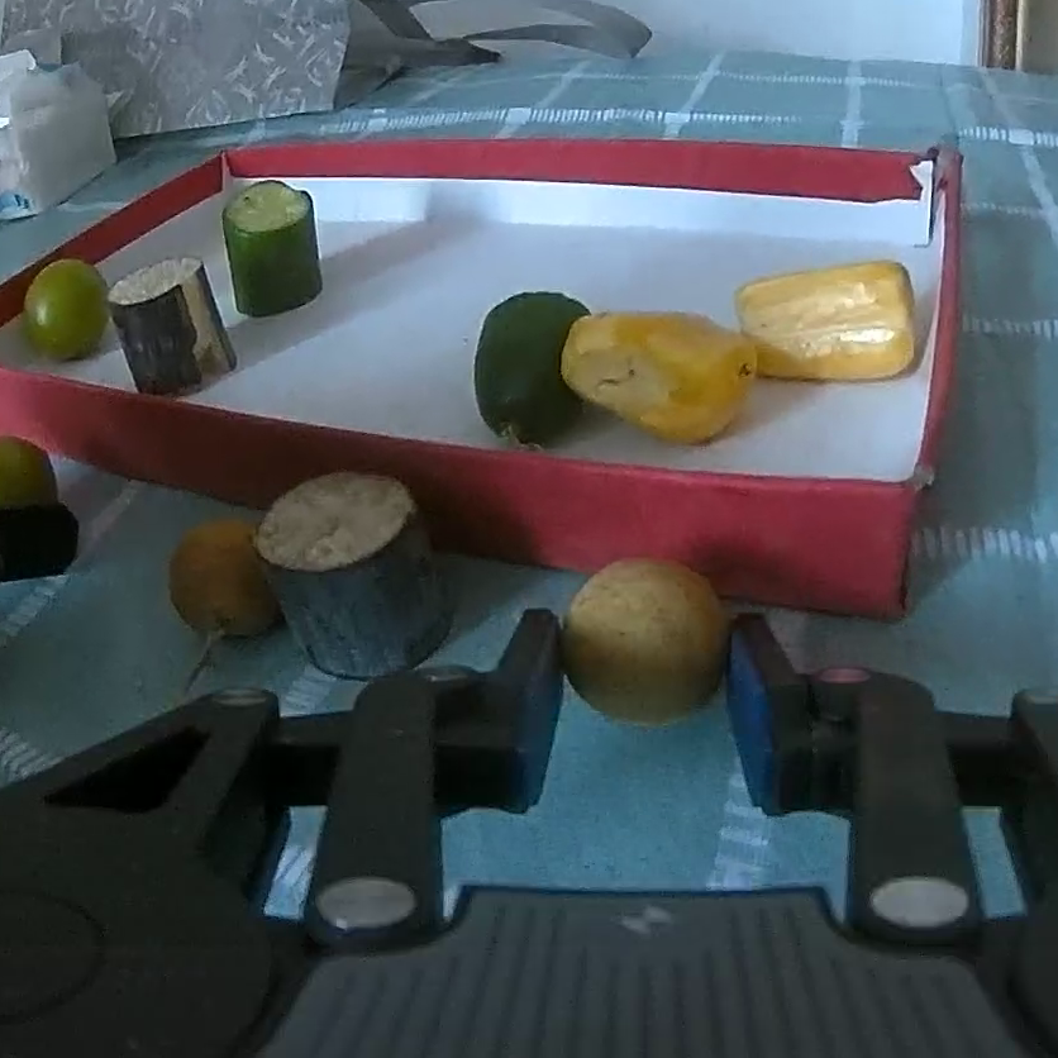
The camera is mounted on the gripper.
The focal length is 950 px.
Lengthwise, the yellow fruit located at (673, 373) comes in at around 1.8 inches.
